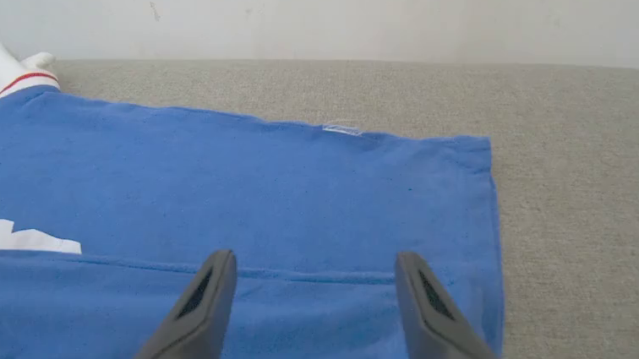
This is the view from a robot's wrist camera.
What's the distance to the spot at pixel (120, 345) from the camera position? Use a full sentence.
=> The distance from the camera to the spot at pixel (120, 345) is 160 mm.
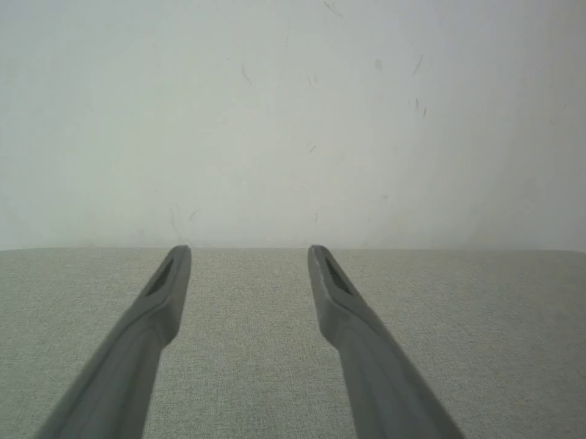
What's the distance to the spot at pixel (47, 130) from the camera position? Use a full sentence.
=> The distance from the camera to the spot at pixel (47, 130) is 412 mm.
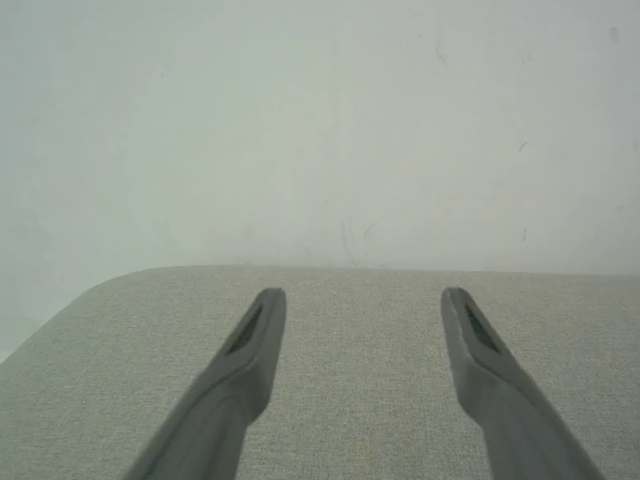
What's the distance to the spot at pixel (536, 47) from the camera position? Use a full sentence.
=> The distance from the camera to the spot at pixel (536, 47) is 435 mm.
